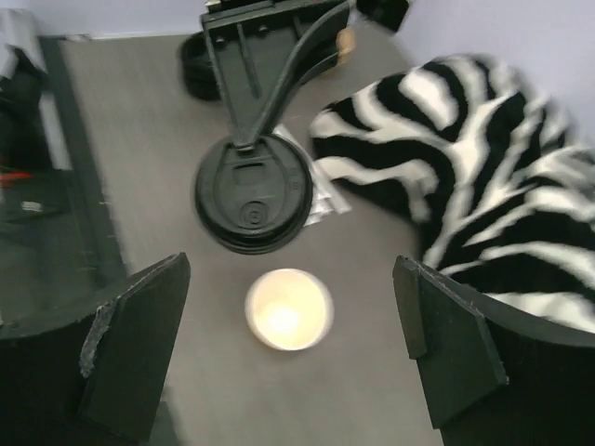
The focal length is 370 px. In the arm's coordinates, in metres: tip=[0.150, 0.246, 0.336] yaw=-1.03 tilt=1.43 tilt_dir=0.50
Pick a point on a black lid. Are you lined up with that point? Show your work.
Black lid: at (253, 199)
Spot straight below the gripper: (222, 380)
Offset right in the picture ≈ -0.011 m (measured parallel to the ground, though from here the point appears right of the landing spot)
Offset up in the picture ≈ 0.074 m
Picture right, in the arm's axes = (cos(yaw), sin(yaw)) = (cos(-1.03), sin(-1.03)) = (0.515, -0.857)
Picture up, in the arm's axes = (-sin(yaw), cos(yaw)) = (0.857, 0.515)
Move = offset right × picture right + offset up × picture up = -0.011 × (0.515, -0.857) + 0.074 × (0.857, 0.515) = (0.058, 0.048) m
Goal = tip + move = (0.150, 0.246) + (0.058, 0.048) = (0.208, 0.294) m
Length of the move = √(0.058² + 0.048²) = 0.075 m
Lined up (within 0.02 m)? 0.075 ≥ 0.02, so no
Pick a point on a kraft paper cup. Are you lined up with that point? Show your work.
Kraft paper cup: at (288, 302)
Spot straight below the gripper: (222, 380)
Offset right in the picture ≈ 0.064 m
Offset up in the picture ≈ 0.082 m
Picture right, in the arm's axes = (cos(yaw), sin(yaw)) = (cos(-1.03), sin(-1.03)) = (0.515, -0.857)
Picture up, in the arm's axes = (-sin(yaw), cos(yaw)) = (0.857, 0.515)
Move = offset right × picture right + offset up × picture up = 0.064 × (0.515, -0.857) + 0.082 × (0.857, 0.515) = (0.103, -0.013) m
Goal = tip + move = (0.150, 0.246) + (0.103, -0.013) = (0.253, 0.233) m
Length of the move = √(0.103² + (-0.013)²) = 0.104 m
Lined up (within 0.02 m)? 0.104 ≥ 0.02, so no
